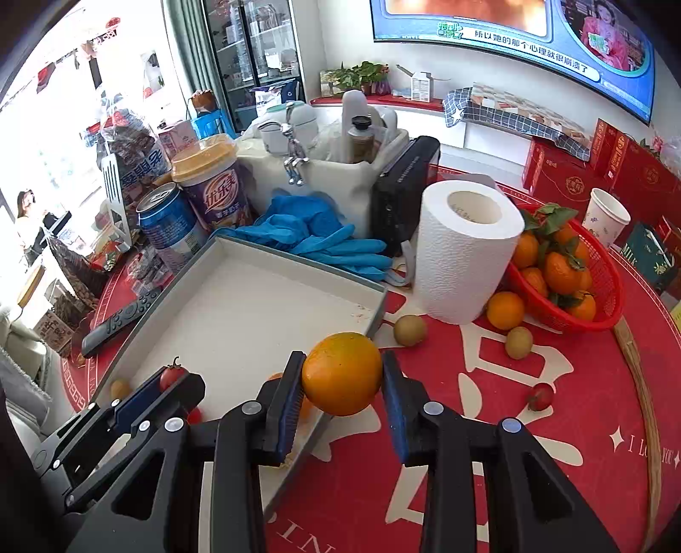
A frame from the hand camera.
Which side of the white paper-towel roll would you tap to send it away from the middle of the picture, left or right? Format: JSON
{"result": "left"}
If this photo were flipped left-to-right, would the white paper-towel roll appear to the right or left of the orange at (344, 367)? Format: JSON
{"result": "left"}
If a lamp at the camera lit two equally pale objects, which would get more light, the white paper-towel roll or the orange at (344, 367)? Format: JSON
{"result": "the orange"}
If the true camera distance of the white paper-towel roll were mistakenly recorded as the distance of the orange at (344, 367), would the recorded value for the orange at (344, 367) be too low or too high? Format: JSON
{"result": "too high"}
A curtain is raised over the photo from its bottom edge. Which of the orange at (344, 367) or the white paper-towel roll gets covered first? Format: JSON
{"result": "the orange"}
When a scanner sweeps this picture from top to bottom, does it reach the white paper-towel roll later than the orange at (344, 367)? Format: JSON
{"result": "no"}
